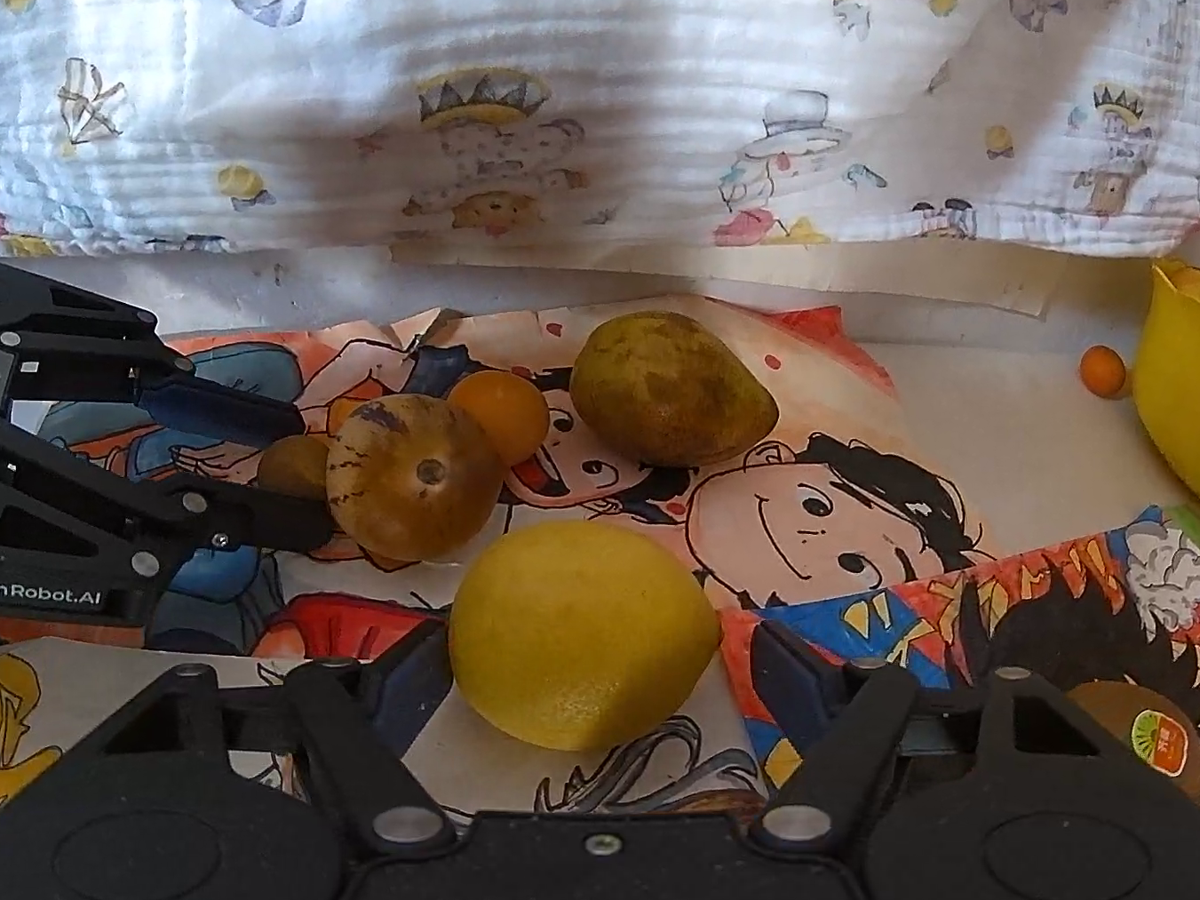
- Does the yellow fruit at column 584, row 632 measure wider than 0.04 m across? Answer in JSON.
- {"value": true}
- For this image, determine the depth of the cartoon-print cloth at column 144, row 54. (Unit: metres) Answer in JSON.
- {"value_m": 0.130}
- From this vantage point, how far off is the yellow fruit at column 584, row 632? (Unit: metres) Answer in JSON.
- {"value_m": 0.135}
